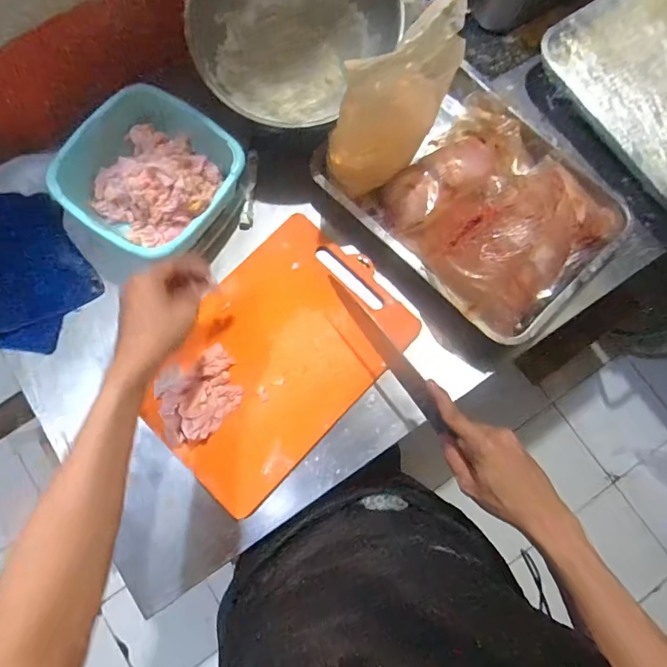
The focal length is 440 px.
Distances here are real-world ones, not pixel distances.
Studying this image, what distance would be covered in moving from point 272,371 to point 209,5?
1.592 feet

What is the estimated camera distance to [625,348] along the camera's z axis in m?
1.432

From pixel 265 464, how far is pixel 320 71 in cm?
56.6

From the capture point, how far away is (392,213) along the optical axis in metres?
0.617

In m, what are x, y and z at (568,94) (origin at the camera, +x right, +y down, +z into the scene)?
(0.345, -0.351, 0.646)

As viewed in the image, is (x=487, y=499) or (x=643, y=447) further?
(x=643, y=447)

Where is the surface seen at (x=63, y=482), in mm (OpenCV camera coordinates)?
(-211, 116, 343)

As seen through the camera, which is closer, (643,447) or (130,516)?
(130,516)

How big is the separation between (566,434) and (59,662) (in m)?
1.485

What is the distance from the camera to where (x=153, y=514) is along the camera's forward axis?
22.01 inches

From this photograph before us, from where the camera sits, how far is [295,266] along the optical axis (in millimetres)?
616

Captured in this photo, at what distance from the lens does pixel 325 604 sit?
0.368 m

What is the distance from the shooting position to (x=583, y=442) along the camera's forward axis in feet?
4.674

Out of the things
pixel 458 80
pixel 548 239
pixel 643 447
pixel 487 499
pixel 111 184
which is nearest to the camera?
pixel 487 499

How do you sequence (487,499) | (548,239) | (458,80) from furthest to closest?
(458,80) → (548,239) → (487,499)

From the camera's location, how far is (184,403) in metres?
0.539

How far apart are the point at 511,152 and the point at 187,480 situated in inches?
24.88

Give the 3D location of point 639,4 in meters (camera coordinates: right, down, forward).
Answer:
(0.460, -0.495, 0.661)

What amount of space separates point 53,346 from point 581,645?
0.654 m

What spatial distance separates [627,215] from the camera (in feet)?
1.992

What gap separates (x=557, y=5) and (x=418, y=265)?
1.821 ft

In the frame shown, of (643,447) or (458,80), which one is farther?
(643,447)

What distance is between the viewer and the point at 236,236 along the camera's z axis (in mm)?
657
